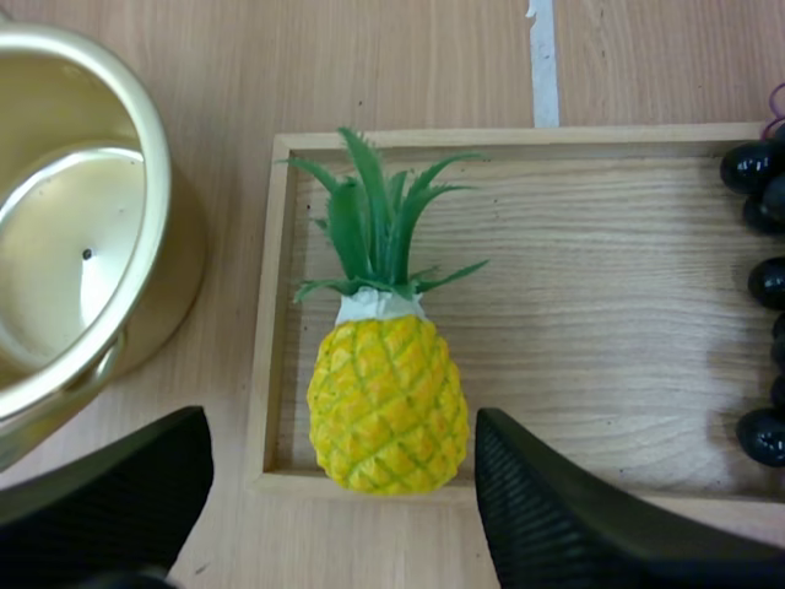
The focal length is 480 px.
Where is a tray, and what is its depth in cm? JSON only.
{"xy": [608, 325], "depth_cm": 20.3}
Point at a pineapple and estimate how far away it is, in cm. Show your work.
Location: (385, 395)
Edges: (385, 179), (402, 493)
Span in the image = √((402 - 385)² + (493 - 179)²) = 314 px
Actual span ≈ 10.6 cm
Distance from the camera = focal length · actual span / span in the image = 480 · 10.6 / 314 = 16.2 cm
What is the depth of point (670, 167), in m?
0.212
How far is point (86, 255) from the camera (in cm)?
24.6
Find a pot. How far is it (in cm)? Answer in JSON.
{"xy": [102, 242], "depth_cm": 24.6}
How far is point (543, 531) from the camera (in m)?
0.075
